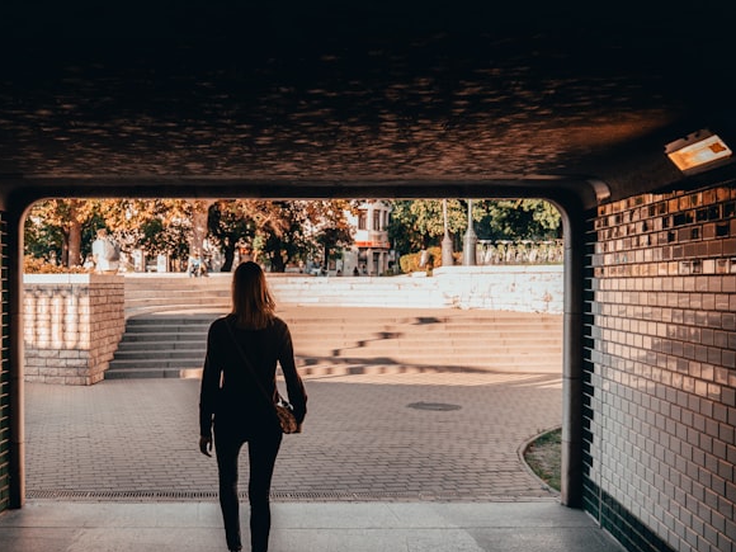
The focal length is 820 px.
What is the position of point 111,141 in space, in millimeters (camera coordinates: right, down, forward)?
(-1589, -832, 5023)

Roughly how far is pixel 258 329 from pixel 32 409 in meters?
9.81

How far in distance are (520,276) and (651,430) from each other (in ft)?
72.4

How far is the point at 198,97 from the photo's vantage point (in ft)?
13.0

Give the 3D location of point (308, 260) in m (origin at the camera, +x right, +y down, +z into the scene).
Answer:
(-5.02, -1.25, 69.27)

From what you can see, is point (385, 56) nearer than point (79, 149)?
Yes

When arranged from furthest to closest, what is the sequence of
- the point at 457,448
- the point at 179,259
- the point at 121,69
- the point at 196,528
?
the point at 179,259
the point at 457,448
the point at 196,528
the point at 121,69

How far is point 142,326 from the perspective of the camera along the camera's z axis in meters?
20.5

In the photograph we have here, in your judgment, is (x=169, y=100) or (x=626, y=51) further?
(x=169, y=100)

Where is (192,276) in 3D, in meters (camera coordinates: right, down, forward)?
(-7.83, 0.00, 36.17)

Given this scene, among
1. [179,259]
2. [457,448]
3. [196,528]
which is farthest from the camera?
[179,259]

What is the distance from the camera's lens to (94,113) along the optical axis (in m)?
4.25

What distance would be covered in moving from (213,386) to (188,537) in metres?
1.91

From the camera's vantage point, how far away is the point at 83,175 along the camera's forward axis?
6.46m

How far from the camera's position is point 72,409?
13.3 metres

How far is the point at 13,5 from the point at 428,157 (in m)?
3.52

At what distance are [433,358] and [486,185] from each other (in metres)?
13.6

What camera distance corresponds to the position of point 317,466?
9099 mm

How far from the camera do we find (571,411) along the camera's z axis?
742 cm

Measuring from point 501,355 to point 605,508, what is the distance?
14210 millimetres

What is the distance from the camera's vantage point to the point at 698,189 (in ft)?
17.4

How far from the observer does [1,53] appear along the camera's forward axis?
10.3ft

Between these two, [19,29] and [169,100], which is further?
[169,100]
